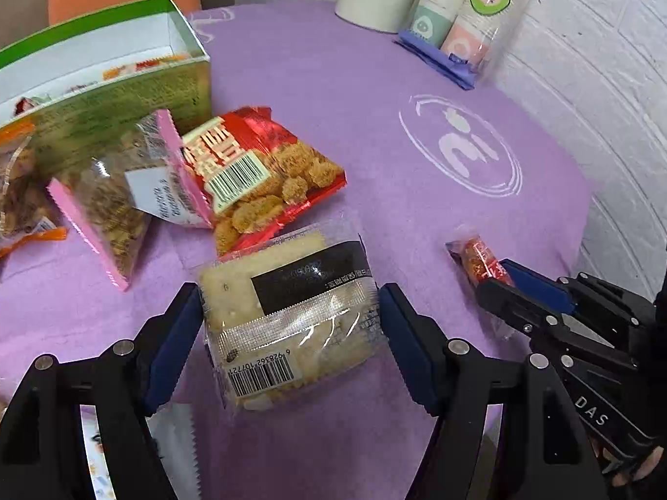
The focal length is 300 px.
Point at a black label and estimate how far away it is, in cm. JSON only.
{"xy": [283, 287], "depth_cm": 10.9}
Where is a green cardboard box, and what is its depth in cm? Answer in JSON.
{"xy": [76, 54], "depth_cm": 24.7}
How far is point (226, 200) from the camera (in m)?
0.147
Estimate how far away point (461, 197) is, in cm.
21.1
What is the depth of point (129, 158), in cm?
13.1
